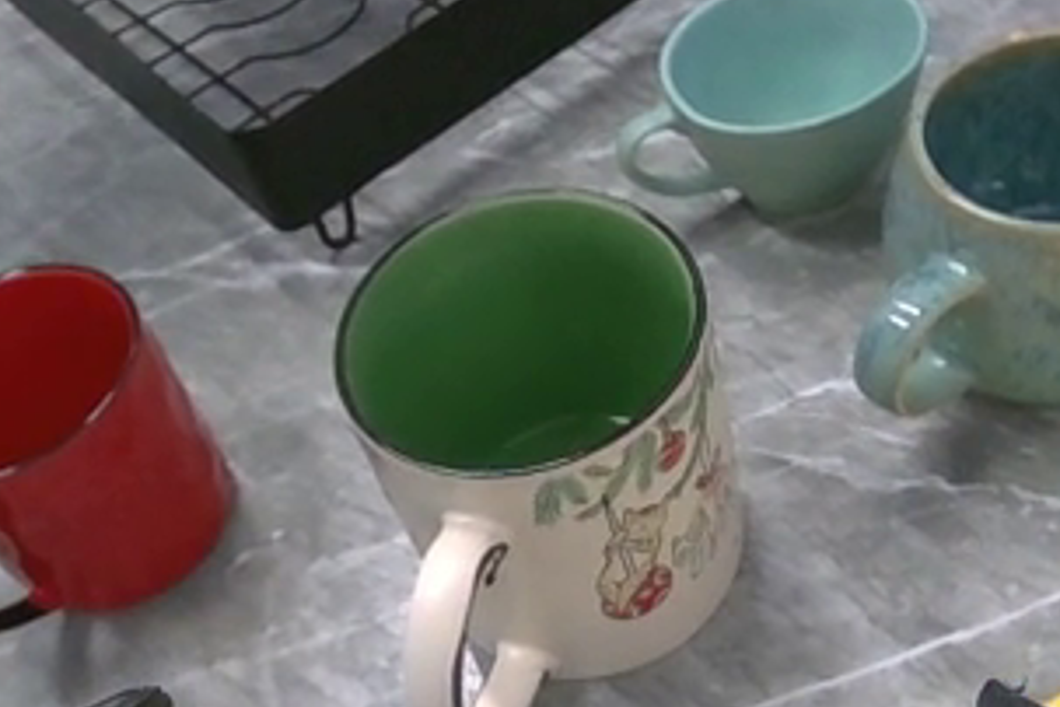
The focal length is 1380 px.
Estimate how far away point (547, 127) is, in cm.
57.2
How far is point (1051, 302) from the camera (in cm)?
39.9
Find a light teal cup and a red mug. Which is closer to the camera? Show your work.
Light teal cup: pixel (792, 71), depth ≈ 52.3 cm
Red mug: pixel (124, 488), depth ≈ 43.0 cm
Comparison: 43.0 < 52.3
Answer: red mug
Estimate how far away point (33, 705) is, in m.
0.459
